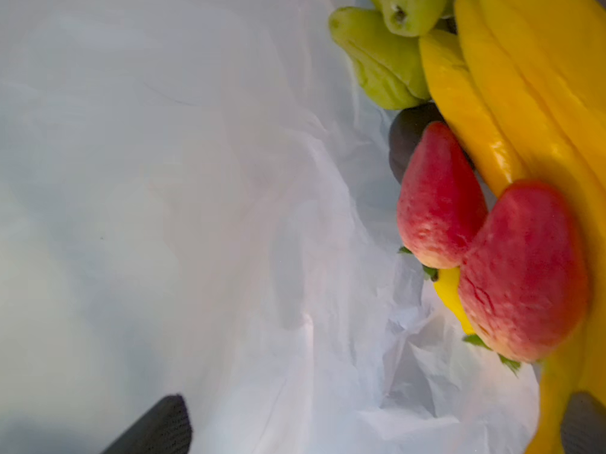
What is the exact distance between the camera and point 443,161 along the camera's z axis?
195mm

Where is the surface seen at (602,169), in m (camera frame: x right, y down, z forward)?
(0.097, -0.017, 0.118)

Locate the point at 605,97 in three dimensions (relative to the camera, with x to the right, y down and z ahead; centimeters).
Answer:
(9.0, -3.6, 10.7)

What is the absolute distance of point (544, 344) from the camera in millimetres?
153

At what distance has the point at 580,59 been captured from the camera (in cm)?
11.0

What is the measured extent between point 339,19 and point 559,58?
0.13m

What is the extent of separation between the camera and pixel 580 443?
90 mm

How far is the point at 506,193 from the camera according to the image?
156 millimetres

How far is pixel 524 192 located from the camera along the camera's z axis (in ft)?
0.49

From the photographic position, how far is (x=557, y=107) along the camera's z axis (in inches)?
4.82

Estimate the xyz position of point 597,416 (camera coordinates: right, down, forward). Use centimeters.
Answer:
(6.4, 3.8, 8.3)

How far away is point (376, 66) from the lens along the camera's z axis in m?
0.22

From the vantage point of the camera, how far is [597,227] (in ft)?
0.43

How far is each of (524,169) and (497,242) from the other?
0.103 feet

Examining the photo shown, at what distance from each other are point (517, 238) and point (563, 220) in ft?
0.06
